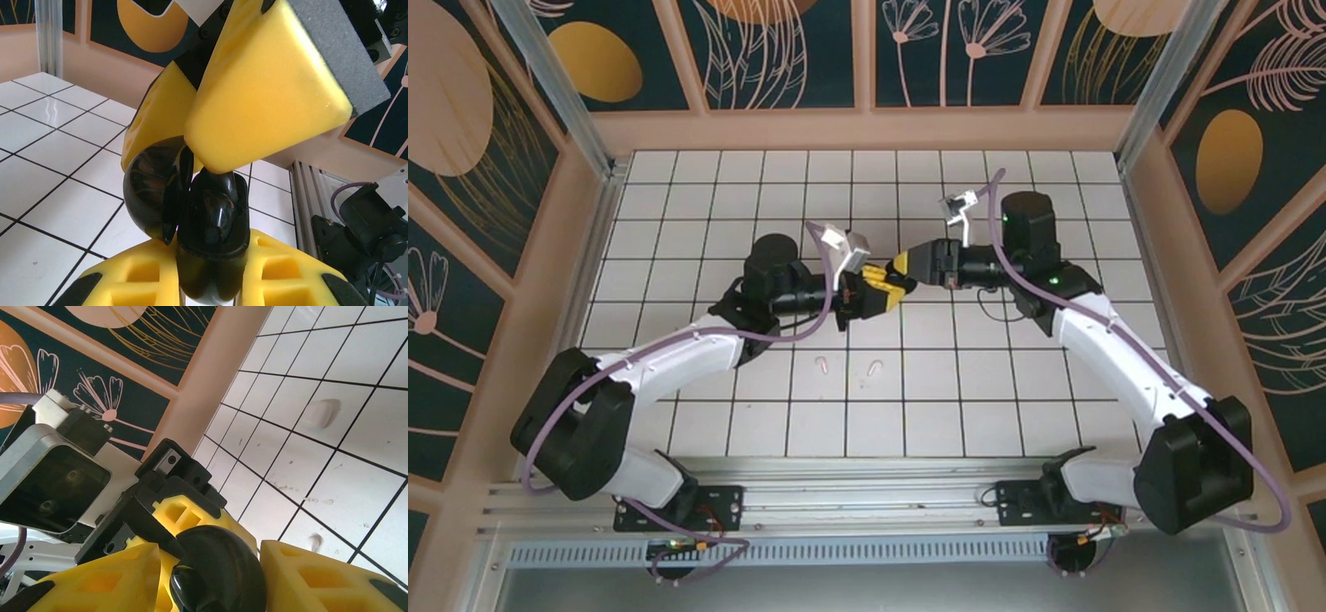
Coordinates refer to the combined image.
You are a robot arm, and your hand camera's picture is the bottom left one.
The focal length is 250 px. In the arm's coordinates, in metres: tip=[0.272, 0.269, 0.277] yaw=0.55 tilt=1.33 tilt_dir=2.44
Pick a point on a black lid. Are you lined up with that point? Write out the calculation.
Black lid: pixel (223, 561)
Where the gripper would land if lowered vertically: (209, 554)
Error right in the picture ≈ 0.012 m
Error up in the picture ≈ -0.007 m
Picture right, in the arm's axes = (cos(yaw), sin(yaw)) = (cos(0.55), sin(0.55)) = (0.853, 0.523)
Picture up, in the arm's axes = (-sin(yaw), cos(yaw)) = (-0.523, 0.853)
Move = error right · picture right + error up · picture up = 0.012 · (0.853, 0.523) + (-0.007) · (-0.523, 0.853) = (0.014, 0.000) m
Target = tip + move = (0.272, 0.269) + (0.014, 0.000) = (0.286, 0.269) m
Length of the move = √(0.014² + 0.000²) = 0.014 m
Lined up (within 0.02 m)? 0.014 < 0.02, so yes
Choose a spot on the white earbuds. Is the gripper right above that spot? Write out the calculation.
White earbuds: pixel (314, 541)
Where the gripper would land if lowered vertically: (209, 554)
Error right in the picture ≈ -0.100 m, ignoring height (the point only appears right of the landing spot because of the viewpoint)
Error up in the picture ≈ 0.103 m
Picture right, in the arm's axes = (cos(yaw), sin(yaw)) = (cos(0.55), sin(0.55)) = (0.853, 0.523)
Picture up, in the arm's axes = (-sin(yaw), cos(yaw)) = (-0.523, 0.853)
Move = error right · picture right + error up · picture up = -0.100 · (0.853, 0.523) + 0.103 · (-0.523, 0.853) = (-0.139, 0.036) m
Target = tip + move = (0.272, 0.269) + (-0.139, 0.036) = (0.133, 0.305) m
Length of the move = √((-0.139)² + 0.036²) = 0.144 m
Lined up (within 0.02 m)? 0.144 ≥ 0.02, so no
